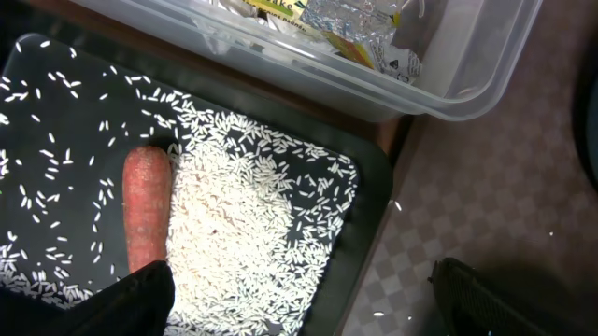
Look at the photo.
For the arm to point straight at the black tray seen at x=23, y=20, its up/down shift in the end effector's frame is 7.3 centimetres up.
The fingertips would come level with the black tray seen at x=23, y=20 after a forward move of 14.7 centimetres.
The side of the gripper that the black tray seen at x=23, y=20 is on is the left.
